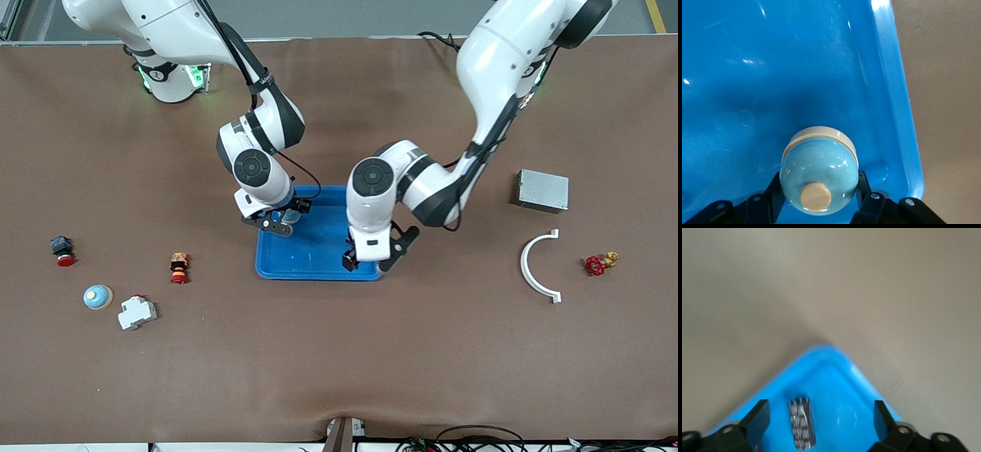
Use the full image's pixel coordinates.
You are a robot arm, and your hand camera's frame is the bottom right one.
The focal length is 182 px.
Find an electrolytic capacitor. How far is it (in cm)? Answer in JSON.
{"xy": [801, 424], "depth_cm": 22.8}
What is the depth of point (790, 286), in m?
0.241
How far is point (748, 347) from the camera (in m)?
0.245
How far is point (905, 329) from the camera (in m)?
0.253
